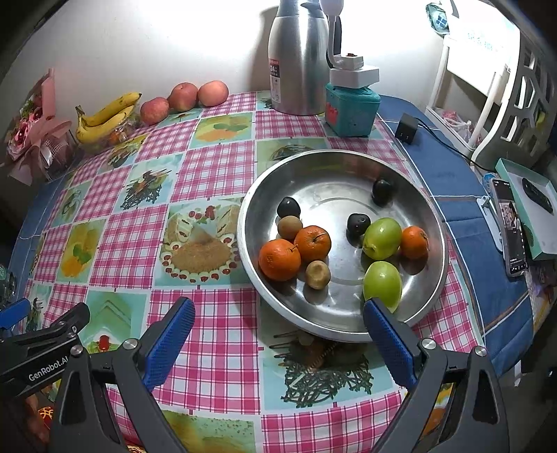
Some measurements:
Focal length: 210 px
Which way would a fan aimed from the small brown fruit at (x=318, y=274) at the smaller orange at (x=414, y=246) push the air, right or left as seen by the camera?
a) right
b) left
a) right

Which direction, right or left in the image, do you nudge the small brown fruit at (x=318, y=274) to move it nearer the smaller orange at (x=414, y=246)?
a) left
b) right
b) right

